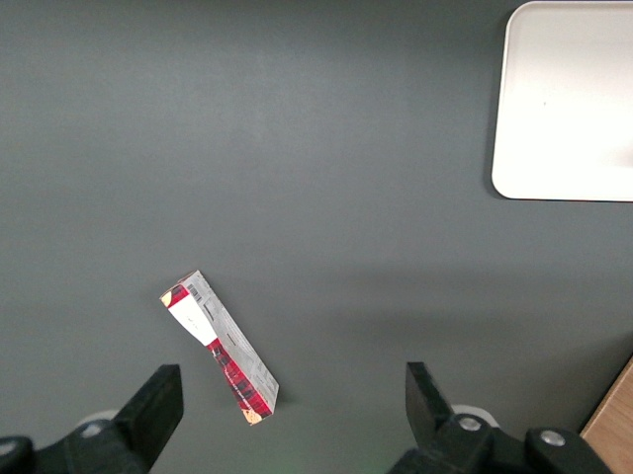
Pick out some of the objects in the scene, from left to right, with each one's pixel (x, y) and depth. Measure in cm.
1. red and white box: [192, 301], 53.8 cm
2. white plastic tray: [565, 129], 55.0 cm

